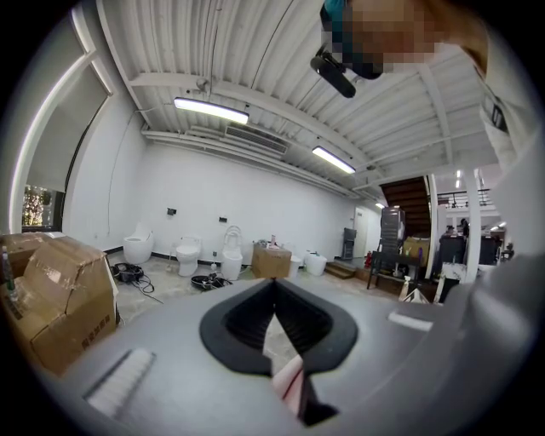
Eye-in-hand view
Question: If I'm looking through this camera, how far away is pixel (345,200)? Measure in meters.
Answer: From where the picture was taken, pixel (345,200) is about 4.236 m away.

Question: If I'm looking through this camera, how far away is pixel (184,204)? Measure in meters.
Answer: From where the picture was taken, pixel (184,204) is about 2.347 m away.

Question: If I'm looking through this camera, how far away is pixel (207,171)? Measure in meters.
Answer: From where the picture was taken, pixel (207,171) is about 2.546 m away.

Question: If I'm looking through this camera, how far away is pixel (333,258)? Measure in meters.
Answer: From where the picture was taken, pixel (333,258) is about 3.924 m away.

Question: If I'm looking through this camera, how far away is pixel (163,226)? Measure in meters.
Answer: From where the picture was taken, pixel (163,226) is about 2.150 m away.

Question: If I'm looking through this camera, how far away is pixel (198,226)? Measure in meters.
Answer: From where the picture was taken, pixel (198,226) is about 2.455 m away.

